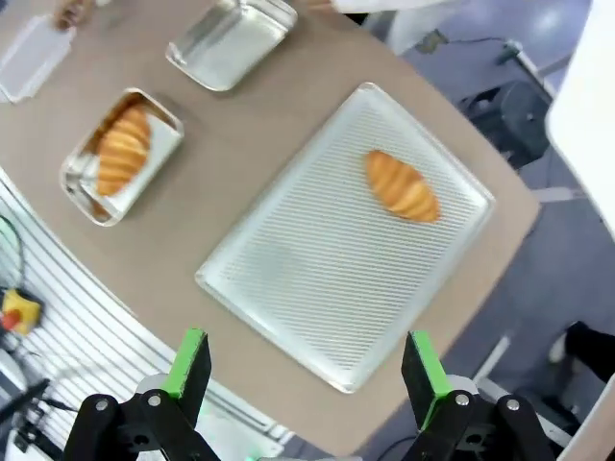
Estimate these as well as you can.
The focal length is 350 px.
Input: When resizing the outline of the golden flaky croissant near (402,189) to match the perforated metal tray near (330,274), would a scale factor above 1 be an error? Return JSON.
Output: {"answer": "no"}
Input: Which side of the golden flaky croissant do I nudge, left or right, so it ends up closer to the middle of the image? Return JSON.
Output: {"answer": "right"}
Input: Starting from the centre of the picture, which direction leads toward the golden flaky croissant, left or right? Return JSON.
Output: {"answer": "right"}
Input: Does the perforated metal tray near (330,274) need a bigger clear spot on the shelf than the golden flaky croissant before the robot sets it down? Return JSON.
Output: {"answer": "yes"}
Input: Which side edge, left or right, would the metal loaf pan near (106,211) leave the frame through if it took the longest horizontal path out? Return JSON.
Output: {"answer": "right"}
